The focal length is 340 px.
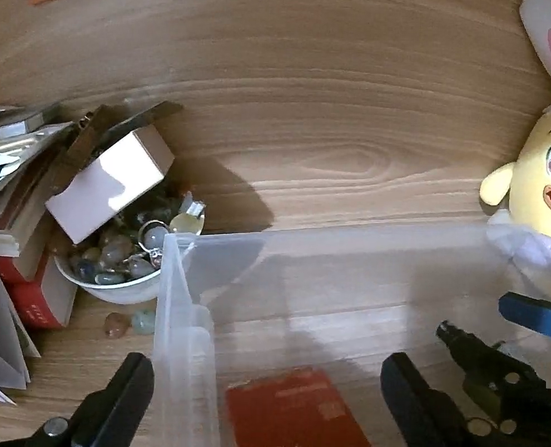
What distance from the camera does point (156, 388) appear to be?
10.9 centimetres

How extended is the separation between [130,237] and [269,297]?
95 mm

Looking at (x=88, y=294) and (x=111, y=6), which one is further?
(x=88, y=294)

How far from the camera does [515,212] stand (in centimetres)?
26.1

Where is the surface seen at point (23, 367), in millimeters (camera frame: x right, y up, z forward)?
(-169, -90, 167)

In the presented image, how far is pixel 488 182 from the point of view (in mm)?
302

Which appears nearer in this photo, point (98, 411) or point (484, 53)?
point (98, 411)

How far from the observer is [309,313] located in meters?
0.228

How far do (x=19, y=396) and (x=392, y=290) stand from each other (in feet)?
0.897

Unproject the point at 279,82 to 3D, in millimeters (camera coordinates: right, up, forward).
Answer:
(3, 101, 230)

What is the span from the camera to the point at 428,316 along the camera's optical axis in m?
0.232

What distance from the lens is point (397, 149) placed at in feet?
0.917

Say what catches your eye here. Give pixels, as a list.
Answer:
- clear bin [179, 353]

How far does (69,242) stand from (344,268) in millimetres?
176

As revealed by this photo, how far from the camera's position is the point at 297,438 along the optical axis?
0.403ft

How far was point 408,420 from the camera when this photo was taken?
83mm

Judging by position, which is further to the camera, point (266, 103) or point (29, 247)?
point (266, 103)

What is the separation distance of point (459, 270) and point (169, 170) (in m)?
0.233
